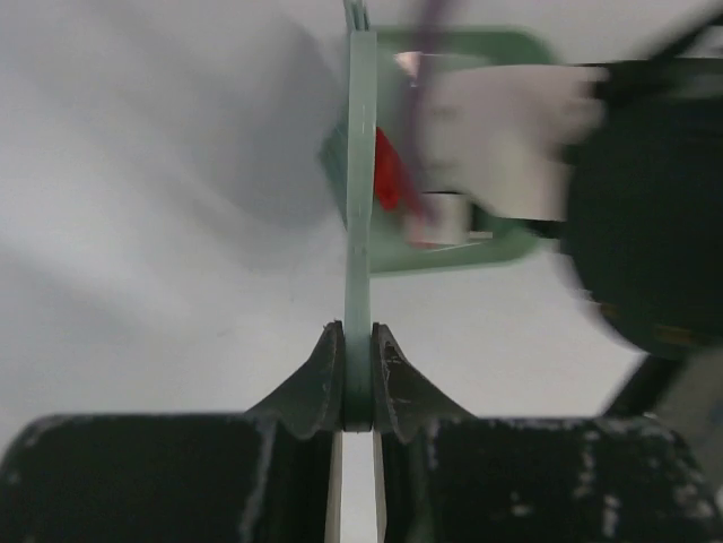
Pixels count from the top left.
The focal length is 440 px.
Q1. Judging from the image, how far is the surface at [272, 119] from the surface at [441, 94]?
A1. 118 millimeters.

Q2. Judging from the image, how far is the surface at [139, 450] from the surface at [548, 332]?
A2. 326 millimeters.

Q3. Judging from the image, how far is the surface at [310, 318] from the surface at [140, 48]?
A3. 176 millimeters.

Q4. Which of the two, the surface at [140, 48] or the surface at [139, 450], is further from the camera?
A4. The surface at [140, 48].

Q5. camera to the surface at [548, 332] distance pls
A5. 321 millimeters.

